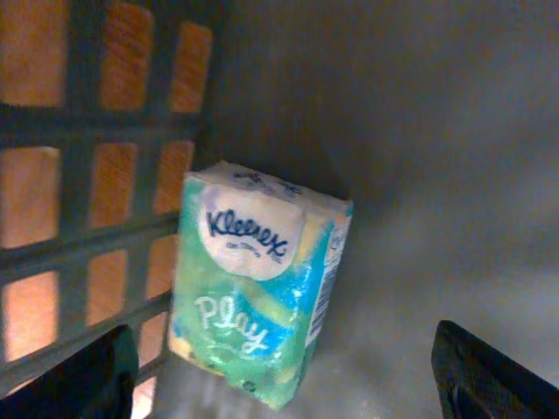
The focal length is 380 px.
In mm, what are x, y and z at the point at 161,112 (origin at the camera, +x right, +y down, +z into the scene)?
(-38, -31, 121)

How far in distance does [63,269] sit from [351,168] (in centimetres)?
9.4

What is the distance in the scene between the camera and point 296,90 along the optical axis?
0.129 m

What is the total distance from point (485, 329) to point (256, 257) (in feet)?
0.247

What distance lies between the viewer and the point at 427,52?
4.25 inches

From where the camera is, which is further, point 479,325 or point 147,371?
point 147,371

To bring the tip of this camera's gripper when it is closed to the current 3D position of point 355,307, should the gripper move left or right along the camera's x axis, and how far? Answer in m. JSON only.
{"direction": "right", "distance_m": 0.026}

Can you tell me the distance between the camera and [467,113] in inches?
4.19

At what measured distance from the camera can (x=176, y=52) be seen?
0.118 m

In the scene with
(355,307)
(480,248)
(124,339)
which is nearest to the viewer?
(124,339)

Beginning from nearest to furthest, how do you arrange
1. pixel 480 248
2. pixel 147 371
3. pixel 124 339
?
pixel 124 339
pixel 480 248
pixel 147 371

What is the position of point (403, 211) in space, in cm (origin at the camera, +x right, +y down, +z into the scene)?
(4.0, 0.1, 12.1)

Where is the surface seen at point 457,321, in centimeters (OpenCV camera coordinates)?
(5.7, 3.6, 12.0)

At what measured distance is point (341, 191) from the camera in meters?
0.129

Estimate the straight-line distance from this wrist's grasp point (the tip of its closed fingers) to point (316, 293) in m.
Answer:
0.028

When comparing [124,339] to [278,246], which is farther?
[278,246]

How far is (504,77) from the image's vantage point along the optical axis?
100mm

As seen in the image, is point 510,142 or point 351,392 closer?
point 510,142

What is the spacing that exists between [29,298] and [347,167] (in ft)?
0.339

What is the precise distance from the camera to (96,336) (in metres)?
0.134

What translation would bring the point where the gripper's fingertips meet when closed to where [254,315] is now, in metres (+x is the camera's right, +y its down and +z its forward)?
(-0.010, 0.001, 0.030)

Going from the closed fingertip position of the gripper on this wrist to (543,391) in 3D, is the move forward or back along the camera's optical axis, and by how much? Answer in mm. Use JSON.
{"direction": "back", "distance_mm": 31}

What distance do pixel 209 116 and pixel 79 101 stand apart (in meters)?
0.047

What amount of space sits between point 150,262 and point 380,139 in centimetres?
9.3

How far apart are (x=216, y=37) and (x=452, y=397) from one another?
126 mm

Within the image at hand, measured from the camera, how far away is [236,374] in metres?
0.135

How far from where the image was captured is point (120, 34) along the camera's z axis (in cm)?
10.1
